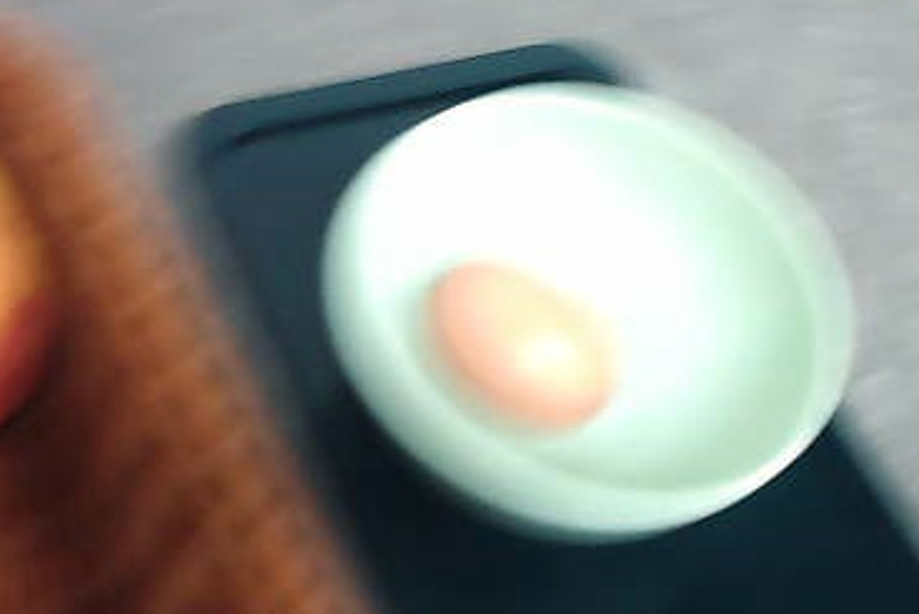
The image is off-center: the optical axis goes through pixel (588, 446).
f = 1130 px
Question: Where is the small smooth brownish-orange egg located with respect to the camera? Answer as x, y, z in cm, with axes x right, y up, z backward.
Answer: (-1.9, 3.0, -34.1)

